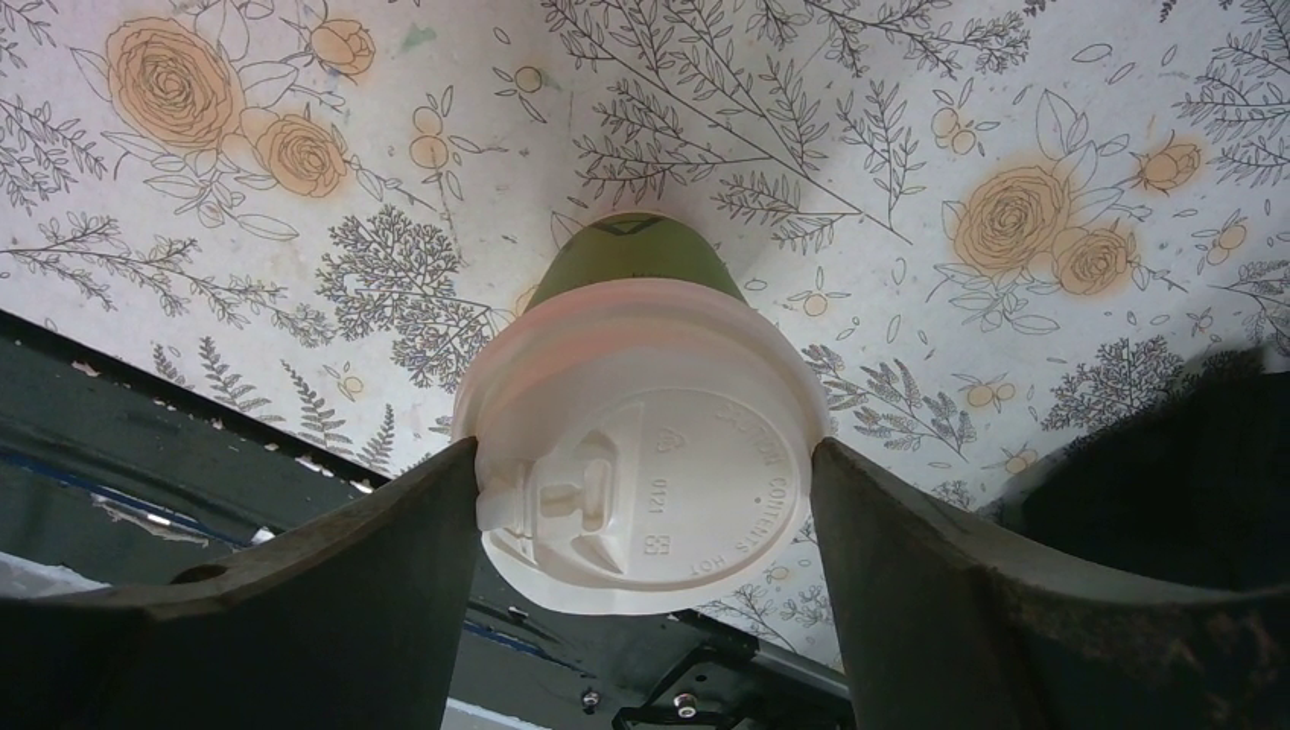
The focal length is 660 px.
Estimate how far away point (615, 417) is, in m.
0.13
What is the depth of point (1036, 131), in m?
0.23
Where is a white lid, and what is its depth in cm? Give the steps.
Pixel: (642, 409)
Edge pixels: (481, 489), (822, 395)
Span in the image = √((822 − 481)² + (489 − 395)²) = 354 px
Physical span ≈ 7.5 cm
Depth = focal length × physical span / span in the image = 660 × 7.5 / 354 = 14.0 cm
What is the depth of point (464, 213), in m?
0.23
